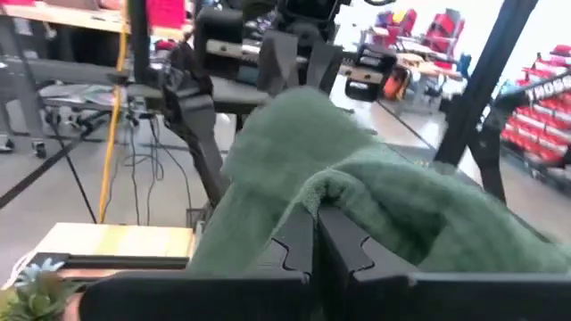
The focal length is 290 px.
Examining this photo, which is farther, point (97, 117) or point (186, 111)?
point (97, 117)

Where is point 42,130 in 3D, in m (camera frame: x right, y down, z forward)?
(-1.871, -0.250, 2.180)

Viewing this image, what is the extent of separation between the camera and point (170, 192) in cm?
198.0

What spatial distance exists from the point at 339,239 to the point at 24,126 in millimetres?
2977

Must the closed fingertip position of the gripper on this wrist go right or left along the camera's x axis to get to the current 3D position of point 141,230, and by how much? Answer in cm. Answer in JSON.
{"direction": "left", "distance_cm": 35.5}

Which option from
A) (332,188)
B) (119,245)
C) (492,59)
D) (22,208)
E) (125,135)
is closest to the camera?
(332,188)

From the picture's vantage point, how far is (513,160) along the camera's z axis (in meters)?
3.355

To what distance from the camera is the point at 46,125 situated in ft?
7.533

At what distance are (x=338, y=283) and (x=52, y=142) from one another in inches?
114.60

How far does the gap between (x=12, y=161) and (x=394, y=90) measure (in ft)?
14.411

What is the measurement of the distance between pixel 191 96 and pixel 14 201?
1909mm

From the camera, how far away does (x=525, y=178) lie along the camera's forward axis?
304.2 centimetres

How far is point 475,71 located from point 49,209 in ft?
6.947

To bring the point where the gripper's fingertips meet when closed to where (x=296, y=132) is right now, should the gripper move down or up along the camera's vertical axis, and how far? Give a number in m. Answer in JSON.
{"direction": "up", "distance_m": 0.033}

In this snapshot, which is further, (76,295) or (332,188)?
(76,295)

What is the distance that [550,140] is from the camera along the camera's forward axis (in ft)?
9.940

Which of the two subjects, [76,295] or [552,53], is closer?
[76,295]

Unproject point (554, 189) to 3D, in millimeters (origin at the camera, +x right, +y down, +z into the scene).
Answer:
(2721, 267, 2916)

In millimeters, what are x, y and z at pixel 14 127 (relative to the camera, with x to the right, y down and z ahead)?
(-2097, -279, 2197)

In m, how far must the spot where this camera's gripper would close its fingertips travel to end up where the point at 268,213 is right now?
0.028

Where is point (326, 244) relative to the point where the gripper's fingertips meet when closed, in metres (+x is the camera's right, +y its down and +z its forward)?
(0.001, 0.004, -0.028)

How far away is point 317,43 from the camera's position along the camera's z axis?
255 mm

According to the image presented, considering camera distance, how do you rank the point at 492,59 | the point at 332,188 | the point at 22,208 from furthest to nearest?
the point at 22,208, the point at 492,59, the point at 332,188

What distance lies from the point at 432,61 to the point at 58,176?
4221 mm

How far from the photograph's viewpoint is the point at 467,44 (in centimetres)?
361.1

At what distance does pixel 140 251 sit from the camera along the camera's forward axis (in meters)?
0.623

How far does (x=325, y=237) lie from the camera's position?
0.265 ft
